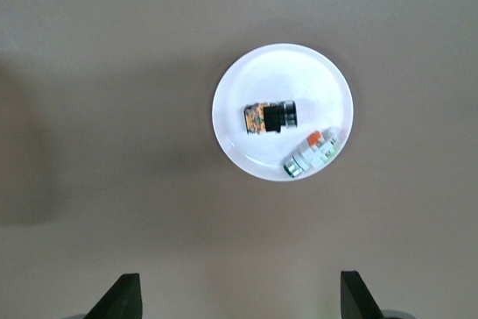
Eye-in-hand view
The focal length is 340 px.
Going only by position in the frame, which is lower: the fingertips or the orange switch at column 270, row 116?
The fingertips

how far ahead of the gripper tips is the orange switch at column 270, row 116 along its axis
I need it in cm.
About 27.8 cm

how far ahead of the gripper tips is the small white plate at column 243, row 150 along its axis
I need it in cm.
About 31.8 cm

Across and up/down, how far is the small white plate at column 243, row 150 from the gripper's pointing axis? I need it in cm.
Left by 1.3 cm, up by 2.9 cm

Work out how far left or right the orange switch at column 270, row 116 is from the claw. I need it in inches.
Right by 0.9 in

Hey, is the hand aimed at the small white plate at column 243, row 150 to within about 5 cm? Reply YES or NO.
YES

